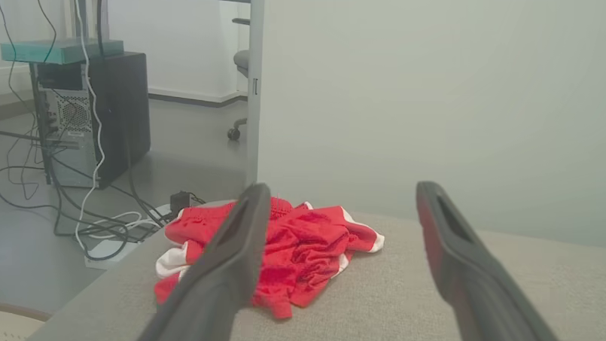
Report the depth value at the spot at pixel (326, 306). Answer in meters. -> Approx. 0.341m
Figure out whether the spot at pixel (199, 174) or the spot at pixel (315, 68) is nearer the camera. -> The spot at pixel (315, 68)
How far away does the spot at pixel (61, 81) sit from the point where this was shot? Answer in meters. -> Approx. 1.335m
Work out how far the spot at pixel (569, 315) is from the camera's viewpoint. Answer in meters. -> Approx. 0.326m
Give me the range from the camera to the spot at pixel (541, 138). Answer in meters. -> Approx. 0.721m
